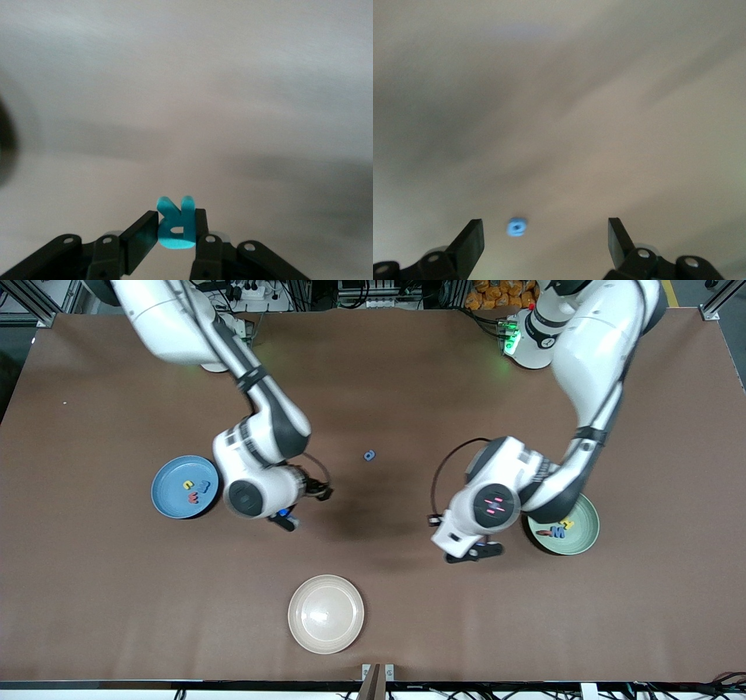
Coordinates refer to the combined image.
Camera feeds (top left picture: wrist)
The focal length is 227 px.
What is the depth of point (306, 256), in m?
0.345
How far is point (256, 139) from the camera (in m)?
0.282
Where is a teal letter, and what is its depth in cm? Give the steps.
Pixel: (175, 225)
Edge pixels: (176, 206), (177, 249)
Size in the image = sqrt((177 - 176)^2 + (249 - 206)^2) = 43 px
Physical size ≈ 2.7 cm
Depth = focal length * physical size / size in the image = 227 * 2.7 / 43 = 14.3 cm
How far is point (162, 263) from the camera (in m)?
0.359
